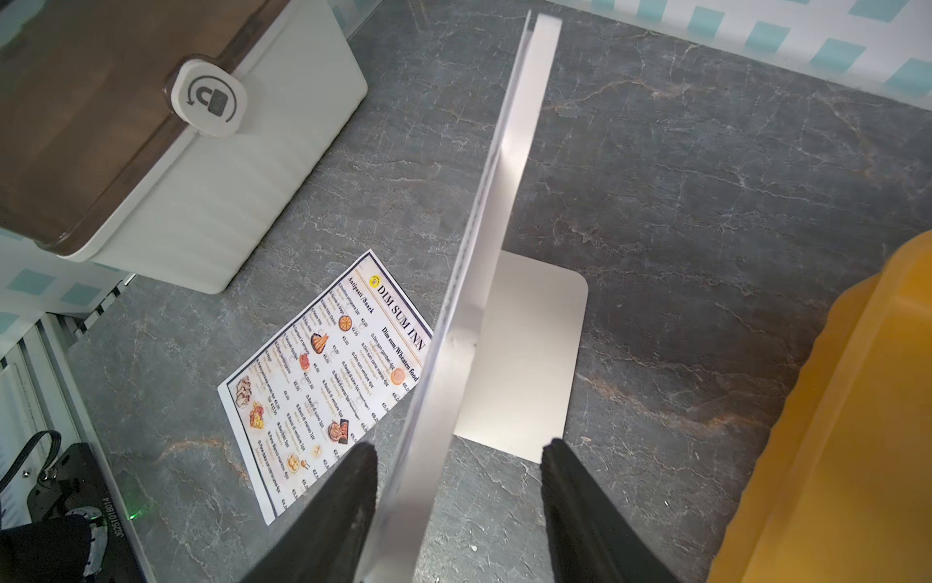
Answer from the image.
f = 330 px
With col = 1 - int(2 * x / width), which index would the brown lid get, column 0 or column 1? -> Column 1.
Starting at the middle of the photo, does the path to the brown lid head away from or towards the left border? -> Towards.
